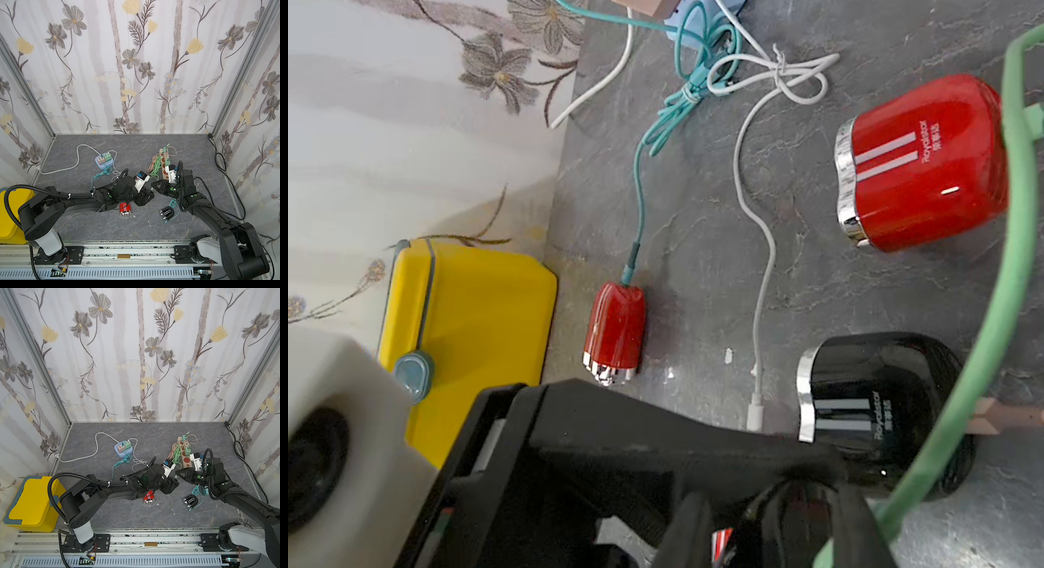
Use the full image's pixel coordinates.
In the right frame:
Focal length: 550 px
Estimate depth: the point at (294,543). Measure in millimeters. 97 mm
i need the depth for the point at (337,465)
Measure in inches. 4.1 in
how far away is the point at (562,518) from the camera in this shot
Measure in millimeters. 156 mm
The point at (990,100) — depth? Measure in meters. 0.160 m
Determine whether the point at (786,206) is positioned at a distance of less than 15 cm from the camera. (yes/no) no
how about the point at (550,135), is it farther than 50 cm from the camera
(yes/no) yes
